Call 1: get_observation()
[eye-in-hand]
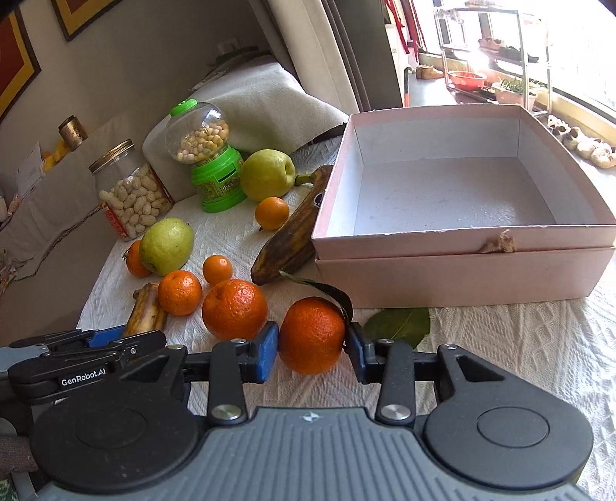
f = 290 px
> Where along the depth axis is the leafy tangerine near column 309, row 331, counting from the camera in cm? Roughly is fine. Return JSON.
{"value_cm": 12}
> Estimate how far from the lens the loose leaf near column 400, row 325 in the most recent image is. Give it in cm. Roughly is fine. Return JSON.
{"value_cm": 18}
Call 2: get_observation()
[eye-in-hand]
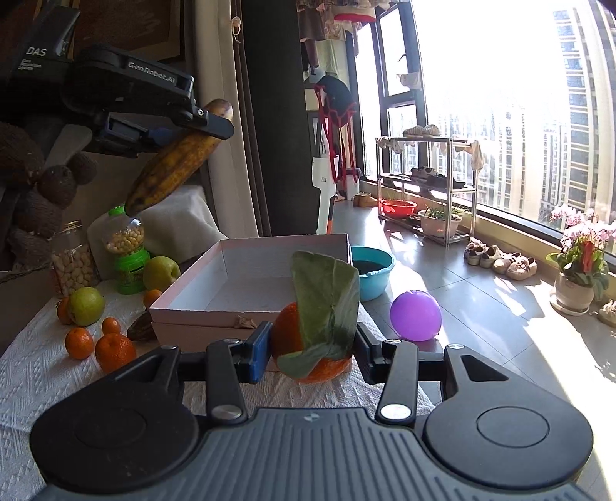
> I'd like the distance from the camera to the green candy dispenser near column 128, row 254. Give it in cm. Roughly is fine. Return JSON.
{"value_cm": 43}
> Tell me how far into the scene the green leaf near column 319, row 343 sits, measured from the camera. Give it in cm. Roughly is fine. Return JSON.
{"value_cm": 10}
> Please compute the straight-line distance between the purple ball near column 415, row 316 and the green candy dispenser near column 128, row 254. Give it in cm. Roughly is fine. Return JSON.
{"value_cm": 91}
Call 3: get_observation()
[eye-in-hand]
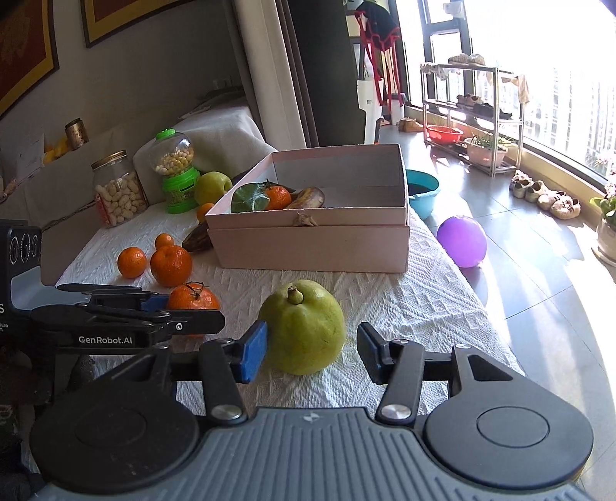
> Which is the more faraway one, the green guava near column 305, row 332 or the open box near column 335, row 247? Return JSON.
{"value": "open box"}
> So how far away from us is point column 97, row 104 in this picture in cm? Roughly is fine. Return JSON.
{"value_cm": 96}
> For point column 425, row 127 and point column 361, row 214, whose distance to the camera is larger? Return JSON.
{"value": "point column 425, row 127"}
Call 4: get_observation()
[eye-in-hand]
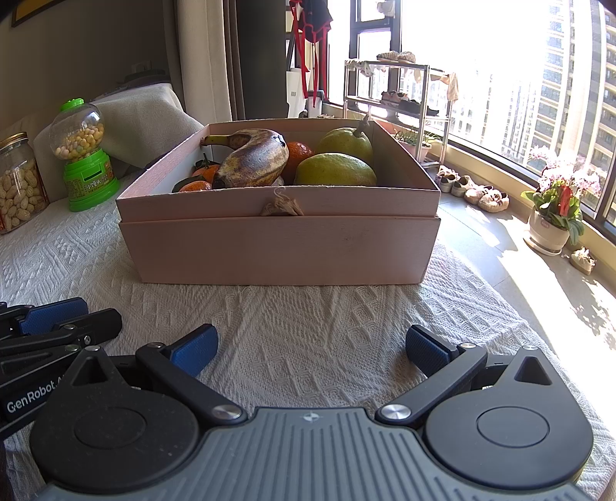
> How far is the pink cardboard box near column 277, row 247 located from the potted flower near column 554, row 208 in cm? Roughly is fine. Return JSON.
{"value_cm": 149}
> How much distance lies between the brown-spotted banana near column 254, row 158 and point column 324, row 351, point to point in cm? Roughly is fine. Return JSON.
{"value_cm": 12}
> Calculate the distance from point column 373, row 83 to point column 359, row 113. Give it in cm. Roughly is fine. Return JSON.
{"value_cm": 38}
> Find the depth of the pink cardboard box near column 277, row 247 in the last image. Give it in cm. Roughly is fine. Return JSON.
{"value_cm": 16}
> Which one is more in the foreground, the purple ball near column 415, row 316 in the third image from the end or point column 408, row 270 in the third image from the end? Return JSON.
{"value": "purple ball near column 415, row 316 in the third image from the end"}
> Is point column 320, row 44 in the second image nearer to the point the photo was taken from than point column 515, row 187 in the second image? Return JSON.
{"value": false}
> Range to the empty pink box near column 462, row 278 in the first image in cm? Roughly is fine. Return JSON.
{"value_cm": 15}
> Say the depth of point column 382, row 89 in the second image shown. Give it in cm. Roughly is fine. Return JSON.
{"value_cm": 276}
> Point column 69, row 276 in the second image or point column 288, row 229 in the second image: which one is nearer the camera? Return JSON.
{"value": "point column 69, row 276 in the second image"}
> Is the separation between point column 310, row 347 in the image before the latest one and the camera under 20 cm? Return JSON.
{"value": true}
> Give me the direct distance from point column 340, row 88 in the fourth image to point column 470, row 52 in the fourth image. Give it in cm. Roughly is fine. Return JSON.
{"value_cm": 161}
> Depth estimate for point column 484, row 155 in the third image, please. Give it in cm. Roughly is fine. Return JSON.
{"value_cm": 166}
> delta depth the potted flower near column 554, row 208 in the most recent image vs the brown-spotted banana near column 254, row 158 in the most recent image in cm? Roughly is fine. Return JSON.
{"value_cm": 83}
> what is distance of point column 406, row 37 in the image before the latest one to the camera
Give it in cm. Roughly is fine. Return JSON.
{"value_cm": 246}
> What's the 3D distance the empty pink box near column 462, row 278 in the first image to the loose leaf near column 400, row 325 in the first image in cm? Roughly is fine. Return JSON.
{"value_cm": 5}
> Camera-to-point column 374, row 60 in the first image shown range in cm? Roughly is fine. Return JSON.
{"value_cm": 80}
